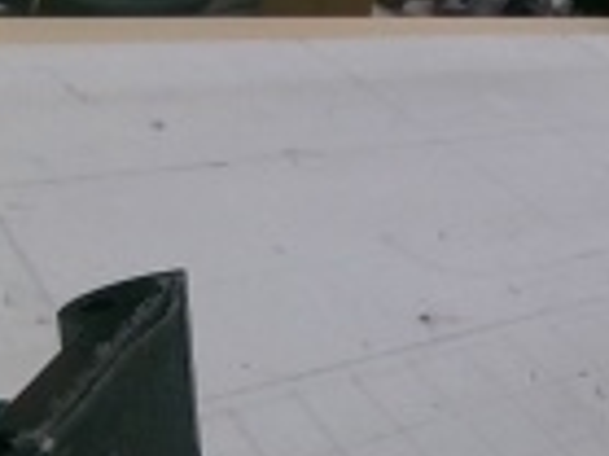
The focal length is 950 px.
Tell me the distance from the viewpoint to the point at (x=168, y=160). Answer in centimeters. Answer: ~37.5 centimeters
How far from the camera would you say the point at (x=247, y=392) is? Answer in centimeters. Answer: ~26.0 centimeters
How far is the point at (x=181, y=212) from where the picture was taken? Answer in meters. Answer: ~0.340 meters
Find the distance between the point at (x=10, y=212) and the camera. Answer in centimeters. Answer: ~32.5 centimeters
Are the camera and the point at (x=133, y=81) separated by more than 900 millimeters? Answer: no
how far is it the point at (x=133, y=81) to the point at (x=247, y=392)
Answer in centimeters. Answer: ~21.6 centimeters
